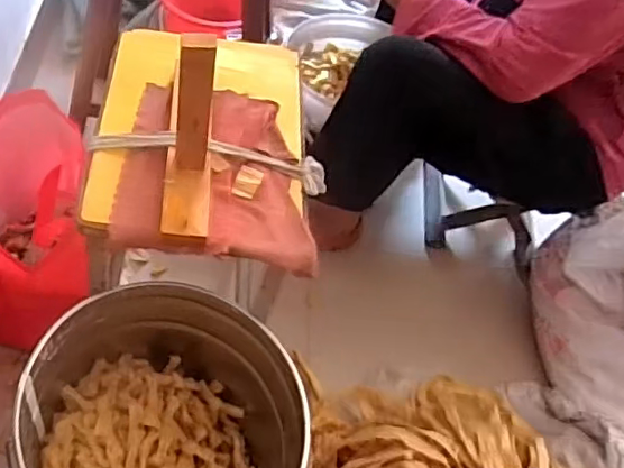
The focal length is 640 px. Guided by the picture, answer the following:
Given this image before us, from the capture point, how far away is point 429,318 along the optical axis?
1239 mm

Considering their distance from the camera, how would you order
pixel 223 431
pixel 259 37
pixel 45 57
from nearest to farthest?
pixel 223 431
pixel 259 37
pixel 45 57

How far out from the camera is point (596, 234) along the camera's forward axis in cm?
104.1

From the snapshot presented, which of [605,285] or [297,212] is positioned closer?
[297,212]

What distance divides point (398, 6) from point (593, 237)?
44.3 cm

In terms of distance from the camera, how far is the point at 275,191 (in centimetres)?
67.1

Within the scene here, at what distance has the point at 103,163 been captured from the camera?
0.65m

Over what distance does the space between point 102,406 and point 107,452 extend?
0.173 ft

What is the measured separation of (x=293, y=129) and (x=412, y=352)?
2.104 ft

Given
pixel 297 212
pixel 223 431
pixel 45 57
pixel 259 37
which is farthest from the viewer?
pixel 45 57

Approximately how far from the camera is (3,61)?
1053 mm

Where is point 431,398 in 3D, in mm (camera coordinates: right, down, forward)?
(160, 239, 987)

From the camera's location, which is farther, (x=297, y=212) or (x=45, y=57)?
(x=45, y=57)

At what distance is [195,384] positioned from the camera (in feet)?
2.70

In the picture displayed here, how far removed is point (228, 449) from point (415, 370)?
1.648 feet

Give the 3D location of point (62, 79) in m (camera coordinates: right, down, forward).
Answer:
(-0.543, -0.339, 1.298)

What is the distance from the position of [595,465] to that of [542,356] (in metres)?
0.22

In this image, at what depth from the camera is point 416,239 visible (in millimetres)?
1266

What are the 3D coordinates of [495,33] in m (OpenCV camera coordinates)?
(0.217, -0.252, 0.871)

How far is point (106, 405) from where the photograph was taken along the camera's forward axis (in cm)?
71.9

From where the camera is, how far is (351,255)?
127.6 centimetres

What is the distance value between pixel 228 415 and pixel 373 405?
0.25 metres
